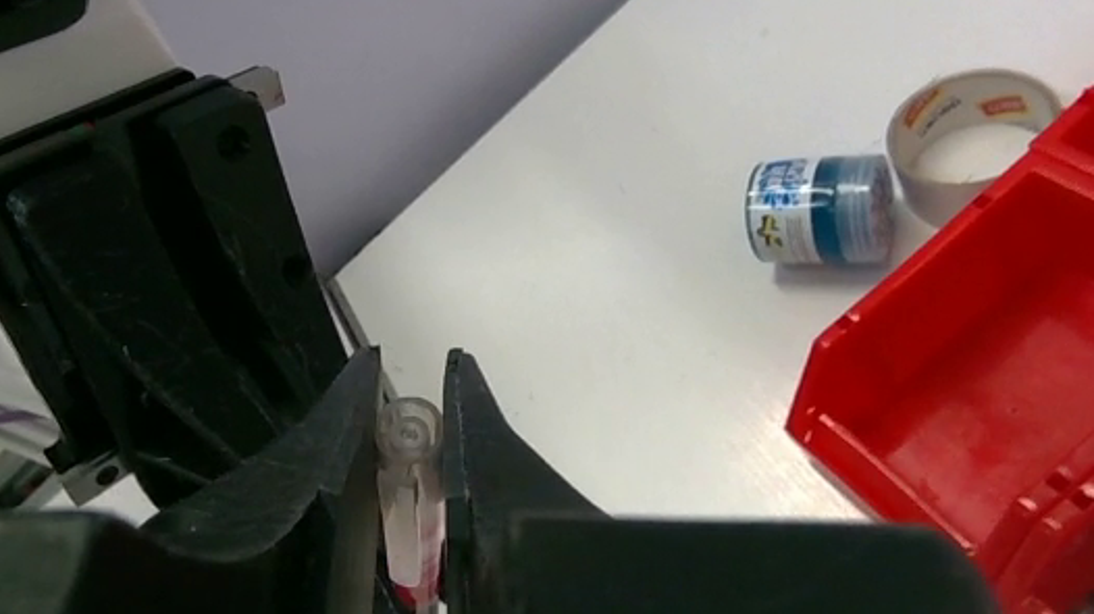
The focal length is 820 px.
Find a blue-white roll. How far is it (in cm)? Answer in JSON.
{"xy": [818, 211], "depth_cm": 46.9}
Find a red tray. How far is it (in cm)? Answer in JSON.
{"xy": [943, 402], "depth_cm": 43.0}
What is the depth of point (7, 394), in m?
0.482
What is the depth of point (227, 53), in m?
0.698
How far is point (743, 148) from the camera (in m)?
0.596
